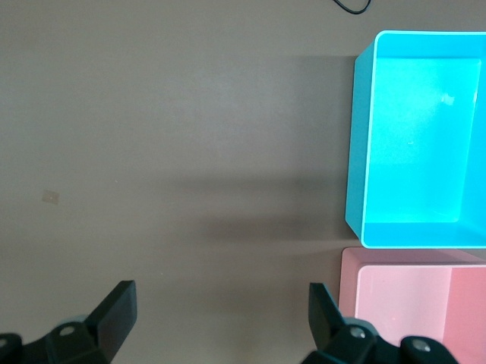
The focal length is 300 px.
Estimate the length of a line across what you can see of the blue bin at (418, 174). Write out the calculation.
Physical size ≈ 32.7 cm
Edge pixels: (415, 32), (415, 248)
Size in pixels = 248 - 32 = 216 px
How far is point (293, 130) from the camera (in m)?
0.531
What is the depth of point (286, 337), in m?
0.595
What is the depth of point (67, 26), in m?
0.498
